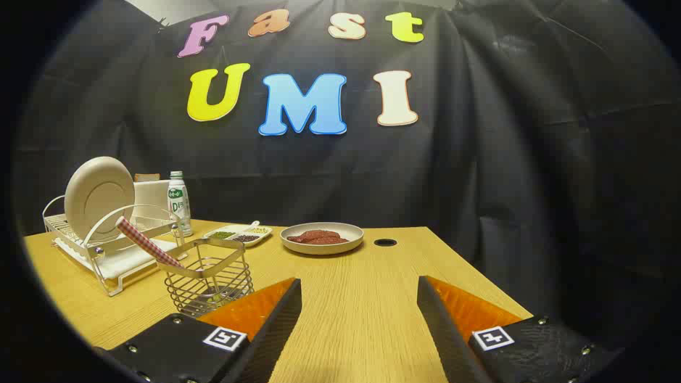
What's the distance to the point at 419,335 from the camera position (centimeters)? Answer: 20.7 centimeters
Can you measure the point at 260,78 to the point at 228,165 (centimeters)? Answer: 43.0 centimeters
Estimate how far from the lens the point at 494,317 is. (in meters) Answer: 0.079 meters
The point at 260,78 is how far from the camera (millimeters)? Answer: 847 millimeters
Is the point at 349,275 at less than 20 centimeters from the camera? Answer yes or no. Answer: No
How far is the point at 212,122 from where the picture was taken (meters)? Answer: 0.853 meters
